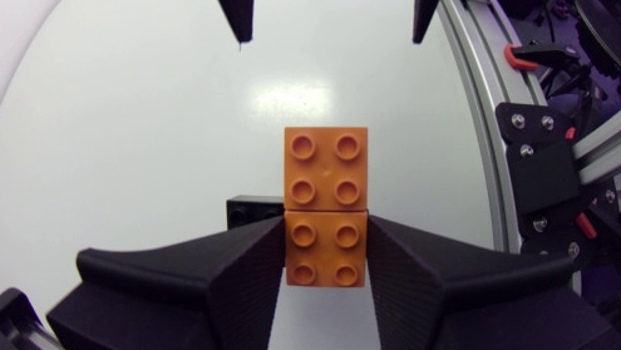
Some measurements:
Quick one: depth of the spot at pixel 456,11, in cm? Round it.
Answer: The camera is 25 cm from the spot at pixel 456,11.
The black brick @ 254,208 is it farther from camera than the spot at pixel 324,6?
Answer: No
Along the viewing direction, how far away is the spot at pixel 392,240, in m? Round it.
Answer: 0.08 m from the camera.
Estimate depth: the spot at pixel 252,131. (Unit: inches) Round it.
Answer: The depth is 10 in.
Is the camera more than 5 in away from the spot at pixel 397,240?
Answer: No
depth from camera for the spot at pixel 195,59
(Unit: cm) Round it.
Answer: About 29 cm.
